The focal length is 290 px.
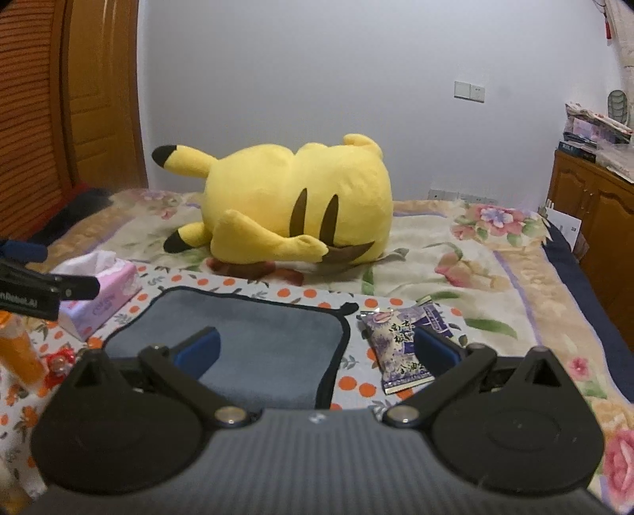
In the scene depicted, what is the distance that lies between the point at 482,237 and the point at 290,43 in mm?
1349

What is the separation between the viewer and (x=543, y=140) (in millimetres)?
1181

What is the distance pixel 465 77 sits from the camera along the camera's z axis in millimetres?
1151

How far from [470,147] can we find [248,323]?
1.481 m

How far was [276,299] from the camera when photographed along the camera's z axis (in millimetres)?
450

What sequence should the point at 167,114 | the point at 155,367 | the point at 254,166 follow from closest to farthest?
the point at 155,367
the point at 254,166
the point at 167,114

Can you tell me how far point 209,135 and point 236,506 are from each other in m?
1.842

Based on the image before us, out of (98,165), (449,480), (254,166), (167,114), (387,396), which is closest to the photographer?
(449,480)

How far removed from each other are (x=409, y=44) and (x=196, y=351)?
1.610m

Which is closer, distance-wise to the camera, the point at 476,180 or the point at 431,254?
the point at 431,254

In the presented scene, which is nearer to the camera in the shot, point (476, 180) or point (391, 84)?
point (391, 84)

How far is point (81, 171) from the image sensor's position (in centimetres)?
115.3

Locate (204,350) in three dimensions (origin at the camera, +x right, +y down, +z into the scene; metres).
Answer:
(-0.046, 0.037, 0.109)

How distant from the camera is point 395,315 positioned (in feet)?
1.202

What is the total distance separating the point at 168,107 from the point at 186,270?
1.565 meters

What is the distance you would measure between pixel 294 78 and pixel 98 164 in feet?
3.995

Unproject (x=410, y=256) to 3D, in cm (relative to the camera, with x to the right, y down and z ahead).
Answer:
(19.2, -0.8, 59.7)

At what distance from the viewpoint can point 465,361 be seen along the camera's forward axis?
7.6 cm

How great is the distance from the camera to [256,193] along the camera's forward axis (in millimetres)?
511

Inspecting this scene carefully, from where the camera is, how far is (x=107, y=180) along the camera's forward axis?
1.379m

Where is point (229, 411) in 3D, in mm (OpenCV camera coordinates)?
(-20, 33, 56)

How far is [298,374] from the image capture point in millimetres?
303

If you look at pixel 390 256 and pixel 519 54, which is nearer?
pixel 390 256
